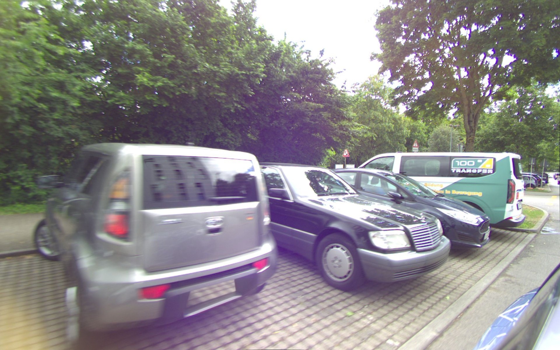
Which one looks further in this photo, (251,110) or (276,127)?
(276,127)

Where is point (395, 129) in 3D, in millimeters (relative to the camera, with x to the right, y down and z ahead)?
(18459, -6327, 44937)

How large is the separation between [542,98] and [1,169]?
36.8 metres

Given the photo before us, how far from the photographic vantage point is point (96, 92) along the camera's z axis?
8545mm

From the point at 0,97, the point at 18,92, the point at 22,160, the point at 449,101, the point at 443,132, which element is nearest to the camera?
the point at 0,97

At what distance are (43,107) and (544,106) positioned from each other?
115 ft

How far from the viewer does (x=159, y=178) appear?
7.14ft

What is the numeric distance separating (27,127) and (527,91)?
35146mm

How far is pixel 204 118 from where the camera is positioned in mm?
9860

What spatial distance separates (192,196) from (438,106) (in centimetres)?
1589

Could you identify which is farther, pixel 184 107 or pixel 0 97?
pixel 184 107

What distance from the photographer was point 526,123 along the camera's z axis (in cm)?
2540

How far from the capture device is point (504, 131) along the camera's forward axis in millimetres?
26708

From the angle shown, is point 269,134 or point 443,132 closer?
point 269,134

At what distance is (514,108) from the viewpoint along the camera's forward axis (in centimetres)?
2896

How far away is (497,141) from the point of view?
2764 centimetres

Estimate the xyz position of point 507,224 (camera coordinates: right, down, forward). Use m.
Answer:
(5.08, 1.11, 6.37)

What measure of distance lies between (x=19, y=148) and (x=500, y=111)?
33679 millimetres

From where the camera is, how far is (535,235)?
23.0 feet

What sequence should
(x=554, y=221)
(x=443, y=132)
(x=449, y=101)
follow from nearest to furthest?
1. (x=554, y=221)
2. (x=449, y=101)
3. (x=443, y=132)

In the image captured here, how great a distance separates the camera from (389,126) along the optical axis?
42.2m

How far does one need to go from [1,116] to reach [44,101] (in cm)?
99

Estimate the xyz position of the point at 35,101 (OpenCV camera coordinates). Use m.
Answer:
(-6.60, -1.85, 7.95)
